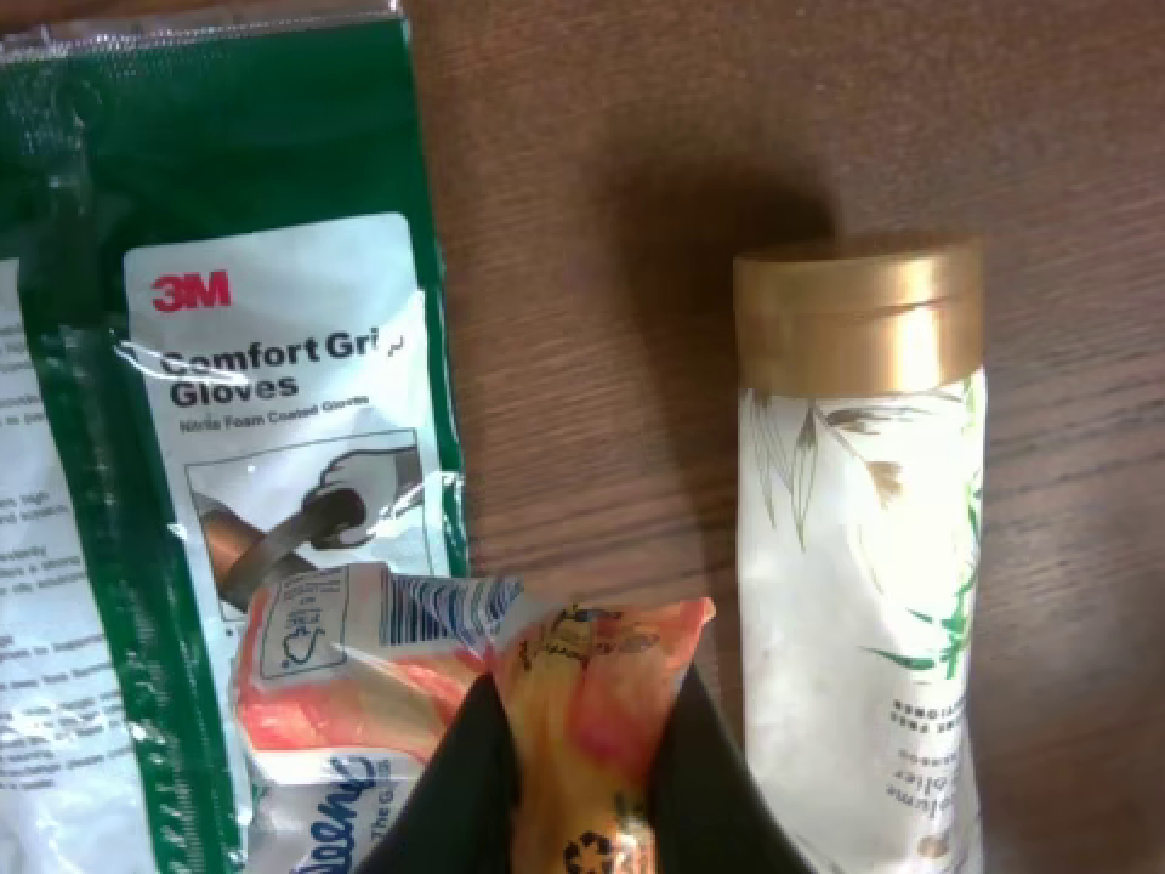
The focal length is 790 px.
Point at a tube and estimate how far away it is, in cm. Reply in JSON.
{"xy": [857, 307], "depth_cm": 14.4}
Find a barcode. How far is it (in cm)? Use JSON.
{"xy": [430, 608], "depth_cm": 10.2}
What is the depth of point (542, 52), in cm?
17.7
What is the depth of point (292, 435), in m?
0.17
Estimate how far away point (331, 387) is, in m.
0.17
